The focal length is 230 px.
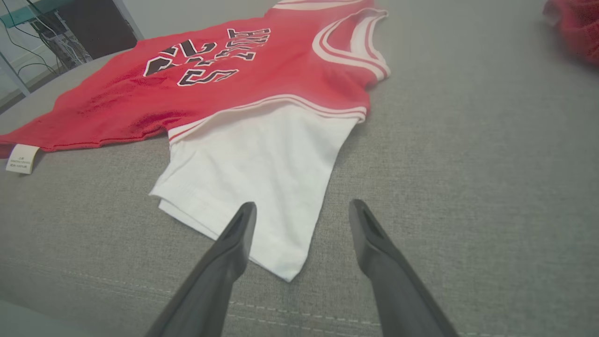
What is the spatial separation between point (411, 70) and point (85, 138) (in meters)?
0.307

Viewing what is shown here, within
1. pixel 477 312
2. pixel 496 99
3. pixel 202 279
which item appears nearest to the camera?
pixel 202 279

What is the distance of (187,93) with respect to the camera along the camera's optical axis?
0.227 m

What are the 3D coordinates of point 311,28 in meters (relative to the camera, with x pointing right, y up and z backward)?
(0.015, 0.167, -0.277)

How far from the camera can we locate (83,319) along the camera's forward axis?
14.1 centimetres

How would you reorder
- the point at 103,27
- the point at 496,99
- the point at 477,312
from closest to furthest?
the point at 477,312
the point at 496,99
the point at 103,27

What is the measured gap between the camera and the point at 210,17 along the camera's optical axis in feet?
2.313

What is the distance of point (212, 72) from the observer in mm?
247

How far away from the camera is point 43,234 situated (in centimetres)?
18.1

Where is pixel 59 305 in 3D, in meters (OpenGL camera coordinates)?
(-0.163, -0.094, -0.149)

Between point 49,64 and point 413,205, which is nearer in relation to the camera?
point 413,205

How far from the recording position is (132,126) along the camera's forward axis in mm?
203

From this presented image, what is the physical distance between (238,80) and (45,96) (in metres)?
0.413

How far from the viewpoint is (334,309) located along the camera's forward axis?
114 millimetres

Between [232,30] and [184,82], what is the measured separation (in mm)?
150

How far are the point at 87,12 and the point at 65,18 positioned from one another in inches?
3.38

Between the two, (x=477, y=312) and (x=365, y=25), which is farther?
(x=365, y=25)

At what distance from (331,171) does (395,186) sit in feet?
0.125

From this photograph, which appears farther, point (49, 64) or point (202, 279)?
point (49, 64)

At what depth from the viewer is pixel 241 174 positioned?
0.155m

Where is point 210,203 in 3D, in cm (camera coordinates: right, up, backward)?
(-5.7, -2.3, -14.9)

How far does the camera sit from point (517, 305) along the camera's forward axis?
98 millimetres

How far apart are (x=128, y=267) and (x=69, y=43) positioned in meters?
1.344
